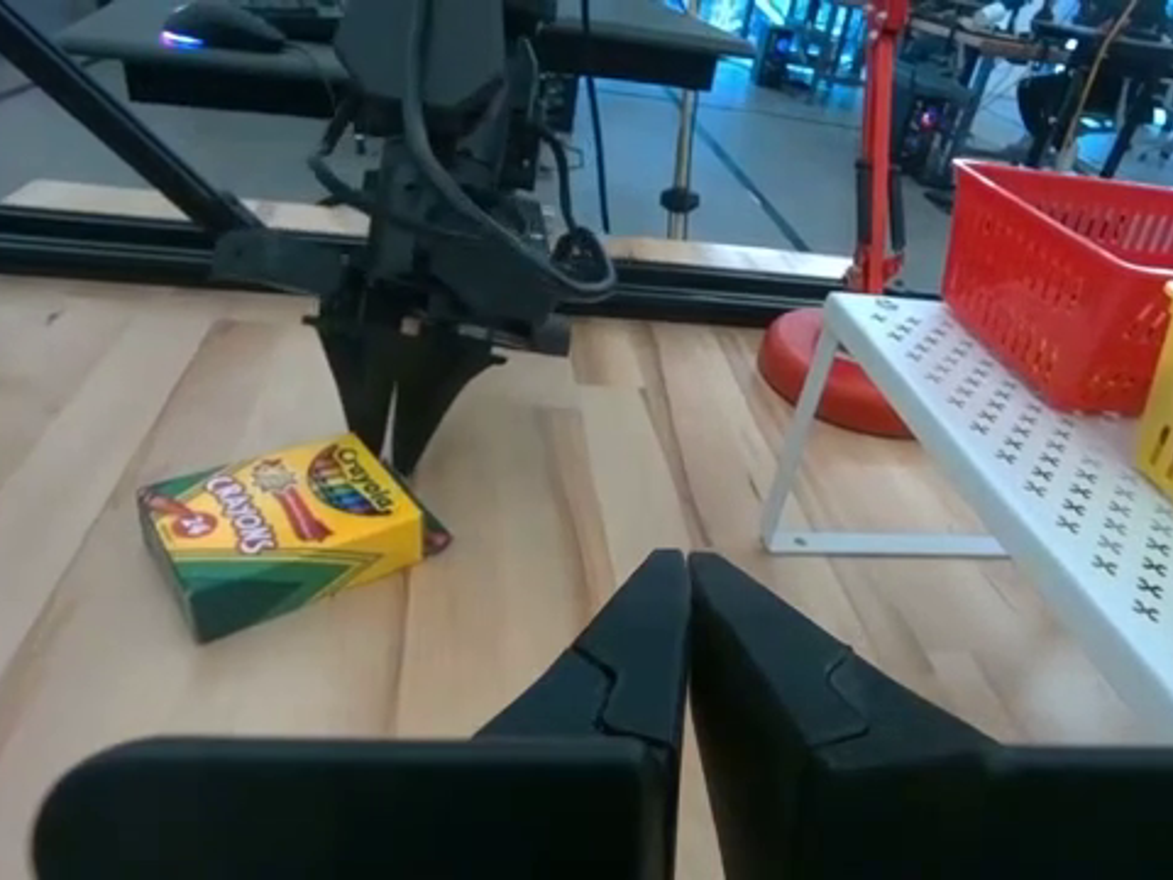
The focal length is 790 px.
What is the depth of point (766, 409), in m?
0.528
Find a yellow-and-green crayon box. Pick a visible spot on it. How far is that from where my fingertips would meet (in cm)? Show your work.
Where the fingertips would meet: at (698, 581), depth ~ 10.9 cm
Yellow-and-green crayon box: at (282, 526), depth ~ 32.7 cm
Forward = object depth - fingertip depth = 32.7 - 10.9 = 21.8 cm
Right of the fingertips ~ -15.1 cm
Down from the fingertips ~ 1.5 cm
Distance = sqrt(forward**2 + right**2 + down**2) = sqrt(21.8**2 + (-15.1)**2 + 1.5**2) = 26.6 cm
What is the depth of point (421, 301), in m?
0.366
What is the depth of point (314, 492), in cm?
34.7
